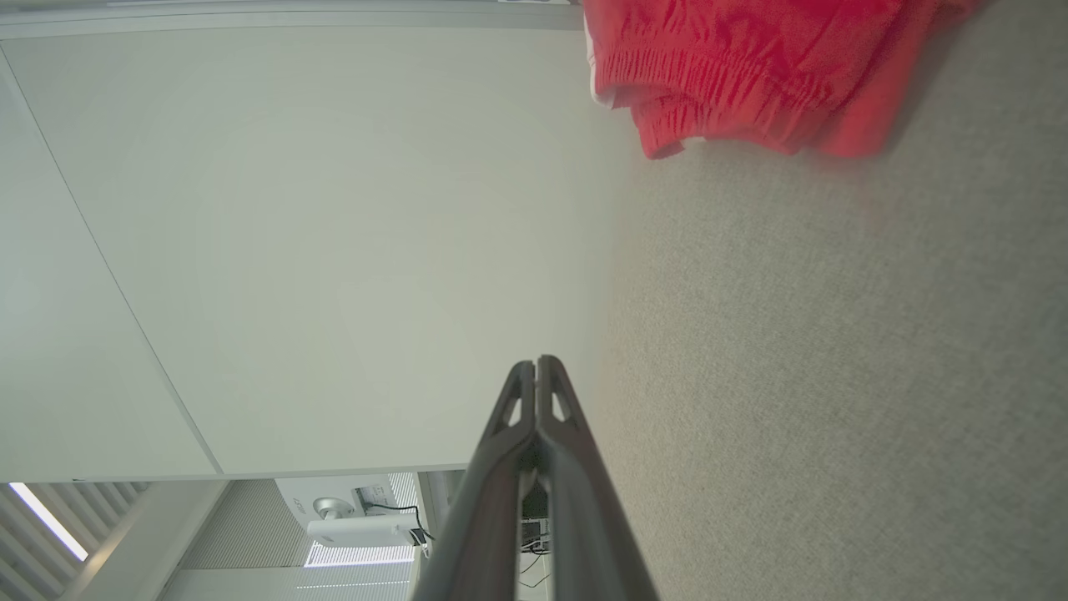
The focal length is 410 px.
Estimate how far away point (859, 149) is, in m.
0.130
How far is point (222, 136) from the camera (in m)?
0.657
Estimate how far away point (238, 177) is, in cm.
69.0
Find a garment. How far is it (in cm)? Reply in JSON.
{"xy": [777, 73], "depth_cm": 12.8}
